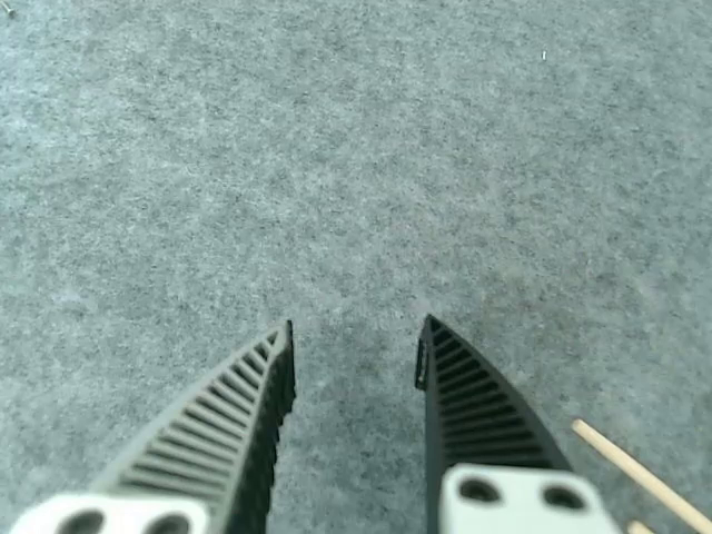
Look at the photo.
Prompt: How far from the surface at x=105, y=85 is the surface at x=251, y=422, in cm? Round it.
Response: 18 centimeters

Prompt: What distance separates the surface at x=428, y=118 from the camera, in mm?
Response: 226 millimeters

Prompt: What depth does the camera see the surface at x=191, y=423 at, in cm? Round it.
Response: 9 centimeters

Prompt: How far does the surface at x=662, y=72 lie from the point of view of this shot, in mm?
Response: 251 millimeters

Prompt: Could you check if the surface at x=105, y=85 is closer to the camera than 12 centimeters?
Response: no

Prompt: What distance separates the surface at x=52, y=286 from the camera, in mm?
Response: 182 millimeters

